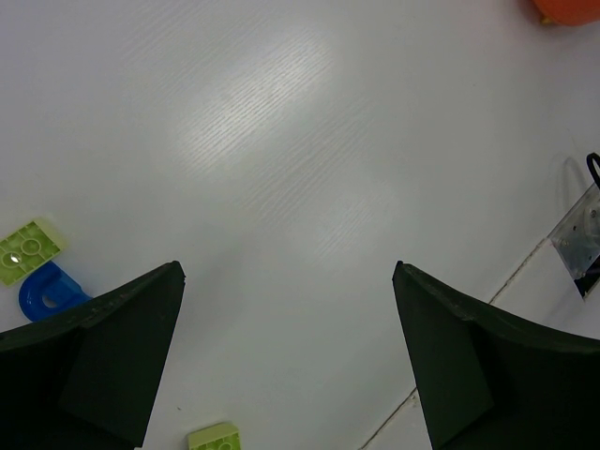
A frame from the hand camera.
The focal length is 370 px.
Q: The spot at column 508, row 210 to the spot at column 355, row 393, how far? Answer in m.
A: 0.299 metres
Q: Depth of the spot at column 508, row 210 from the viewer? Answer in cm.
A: 47.1 centimetres
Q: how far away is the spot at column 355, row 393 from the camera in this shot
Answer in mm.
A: 423 millimetres
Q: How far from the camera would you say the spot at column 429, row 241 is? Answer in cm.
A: 43.3 centimetres
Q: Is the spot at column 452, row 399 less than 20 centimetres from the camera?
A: yep
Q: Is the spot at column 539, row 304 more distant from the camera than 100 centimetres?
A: nope
